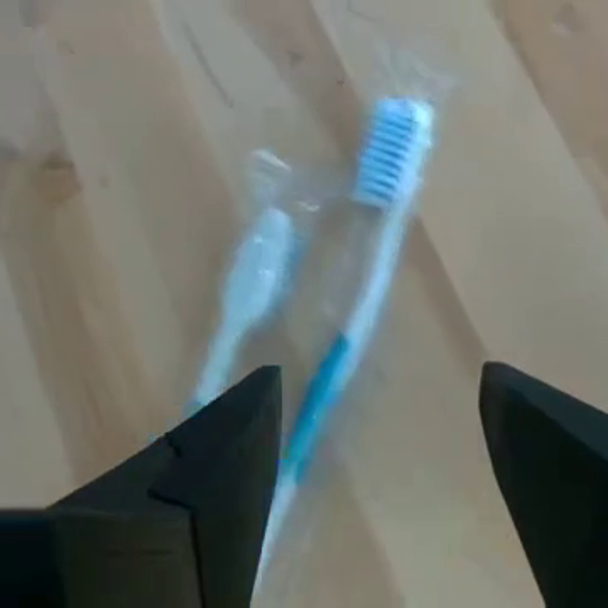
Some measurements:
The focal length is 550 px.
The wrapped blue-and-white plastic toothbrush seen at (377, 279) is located 1.5 inches from the end effector's fingertips.
